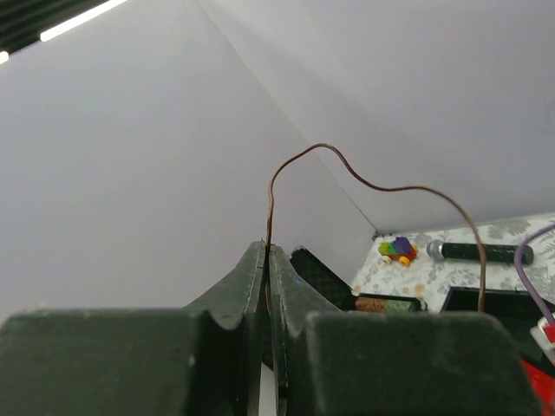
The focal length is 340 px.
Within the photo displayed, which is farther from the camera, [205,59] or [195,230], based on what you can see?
[205,59]

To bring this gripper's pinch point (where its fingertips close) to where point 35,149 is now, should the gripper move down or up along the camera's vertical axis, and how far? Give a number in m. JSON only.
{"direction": "up", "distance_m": 0.138}

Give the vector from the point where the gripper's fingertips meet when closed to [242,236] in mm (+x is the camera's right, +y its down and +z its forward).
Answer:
(-72, 47, 736)

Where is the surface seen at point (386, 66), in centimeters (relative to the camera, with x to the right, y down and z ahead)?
(25.9, -32.5, 75.7)

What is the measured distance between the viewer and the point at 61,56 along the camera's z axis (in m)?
0.706

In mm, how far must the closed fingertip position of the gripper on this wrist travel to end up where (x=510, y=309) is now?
666

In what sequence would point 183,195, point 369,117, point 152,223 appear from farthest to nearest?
1. point 369,117
2. point 183,195
3. point 152,223

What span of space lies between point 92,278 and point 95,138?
29.5 cm

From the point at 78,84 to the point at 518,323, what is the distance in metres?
0.992

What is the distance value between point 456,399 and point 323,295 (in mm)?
923

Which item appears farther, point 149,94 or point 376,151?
point 376,151

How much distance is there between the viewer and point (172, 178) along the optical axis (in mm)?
805

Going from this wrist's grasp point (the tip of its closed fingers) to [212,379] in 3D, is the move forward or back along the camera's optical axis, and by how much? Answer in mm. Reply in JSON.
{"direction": "back", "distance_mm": 113}

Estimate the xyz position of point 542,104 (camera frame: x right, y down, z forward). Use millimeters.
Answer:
(524, -206, 648)

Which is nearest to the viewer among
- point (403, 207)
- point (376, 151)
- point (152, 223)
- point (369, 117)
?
point (152, 223)

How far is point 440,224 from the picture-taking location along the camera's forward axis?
991mm

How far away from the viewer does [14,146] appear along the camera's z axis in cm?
63.6

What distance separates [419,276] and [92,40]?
96.3 centimetres

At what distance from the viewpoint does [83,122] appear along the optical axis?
71.3 centimetres

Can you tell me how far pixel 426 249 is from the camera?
0.883 metres

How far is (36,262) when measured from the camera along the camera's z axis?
629 mm

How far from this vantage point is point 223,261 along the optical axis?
0.843 metres

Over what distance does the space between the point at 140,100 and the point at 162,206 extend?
25.3cm

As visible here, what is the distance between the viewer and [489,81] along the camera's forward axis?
2.193ft

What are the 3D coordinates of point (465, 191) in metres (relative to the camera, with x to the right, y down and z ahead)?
(0.504, -0.050, 0.875)

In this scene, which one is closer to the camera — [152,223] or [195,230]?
[152,223]

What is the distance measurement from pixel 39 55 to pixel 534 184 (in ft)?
3.611
